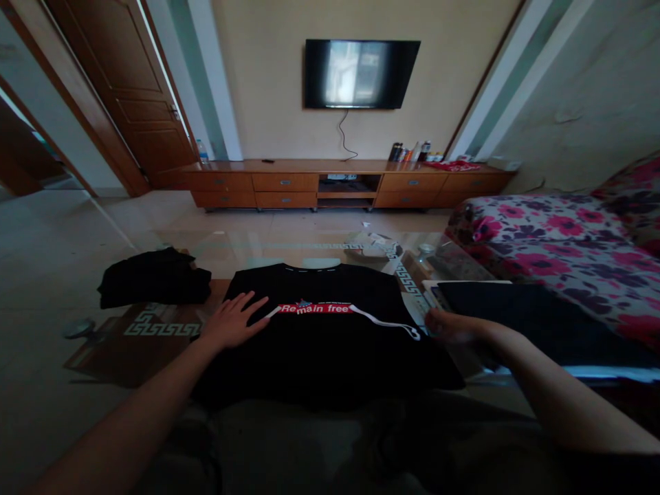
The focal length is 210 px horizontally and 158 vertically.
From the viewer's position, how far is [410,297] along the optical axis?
56.3 centimetres

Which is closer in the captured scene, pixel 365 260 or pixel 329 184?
pixel 365 260

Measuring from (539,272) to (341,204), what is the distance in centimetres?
125.2

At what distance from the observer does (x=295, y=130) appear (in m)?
1.522

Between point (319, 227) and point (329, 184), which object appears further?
point (329, 184)

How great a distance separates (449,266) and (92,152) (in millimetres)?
2576

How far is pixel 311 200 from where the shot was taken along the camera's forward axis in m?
1.604

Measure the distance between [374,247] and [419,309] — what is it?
1.671 ft

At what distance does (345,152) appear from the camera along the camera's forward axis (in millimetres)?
1665

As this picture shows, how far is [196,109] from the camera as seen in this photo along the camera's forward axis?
1.283m

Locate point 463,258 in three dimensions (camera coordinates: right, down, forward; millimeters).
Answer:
(595, 67, 1043)

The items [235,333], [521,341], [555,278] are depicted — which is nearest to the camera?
[521,341]

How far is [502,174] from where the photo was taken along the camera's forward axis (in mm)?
1604

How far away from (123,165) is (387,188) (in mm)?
2036

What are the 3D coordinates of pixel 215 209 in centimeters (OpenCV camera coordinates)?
(-92.1, -40.7, 161.3)

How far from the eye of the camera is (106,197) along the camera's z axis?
1.690 metres

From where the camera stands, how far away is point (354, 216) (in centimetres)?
168.3

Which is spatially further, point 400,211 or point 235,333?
point 400,211

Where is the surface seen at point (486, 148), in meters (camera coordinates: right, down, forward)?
(1.116, -0.948, 1.693)

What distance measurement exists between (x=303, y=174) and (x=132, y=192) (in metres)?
1.499

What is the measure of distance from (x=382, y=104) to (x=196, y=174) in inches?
243.60

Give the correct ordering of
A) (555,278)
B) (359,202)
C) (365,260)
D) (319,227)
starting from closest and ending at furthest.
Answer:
(555,278), (365,260), (319,227), (359,202)

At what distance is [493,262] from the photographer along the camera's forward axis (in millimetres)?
879
